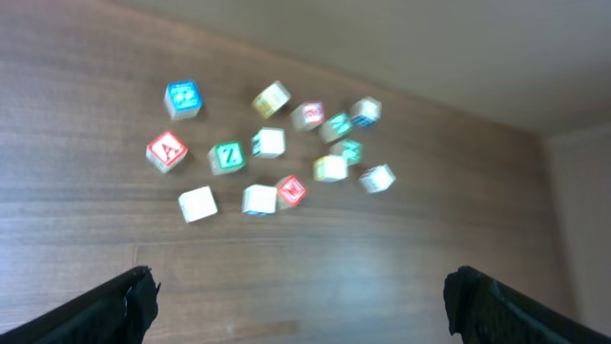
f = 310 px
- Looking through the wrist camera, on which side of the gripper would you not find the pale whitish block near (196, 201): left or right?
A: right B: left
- A
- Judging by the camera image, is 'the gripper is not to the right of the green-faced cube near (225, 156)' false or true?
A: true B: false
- B
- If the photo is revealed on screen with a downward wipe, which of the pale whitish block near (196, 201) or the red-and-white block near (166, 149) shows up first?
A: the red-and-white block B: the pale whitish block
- A
